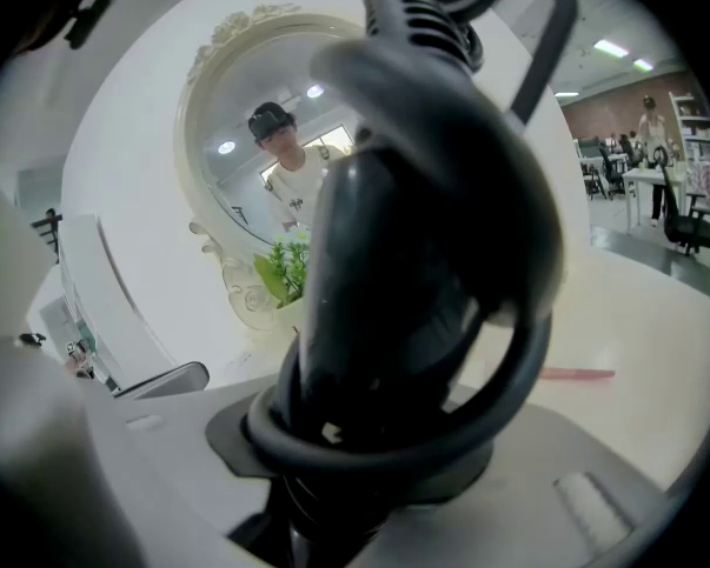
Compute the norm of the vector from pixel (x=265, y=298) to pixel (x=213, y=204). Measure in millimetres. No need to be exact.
234
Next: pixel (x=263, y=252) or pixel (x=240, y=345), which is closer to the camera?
pixel (x=263, y=252)
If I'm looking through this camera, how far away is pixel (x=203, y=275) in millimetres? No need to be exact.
351
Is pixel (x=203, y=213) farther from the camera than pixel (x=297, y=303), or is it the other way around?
pixel (x=203, y=213)
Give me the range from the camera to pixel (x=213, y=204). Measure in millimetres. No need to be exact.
291
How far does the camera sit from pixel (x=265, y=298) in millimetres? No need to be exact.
353
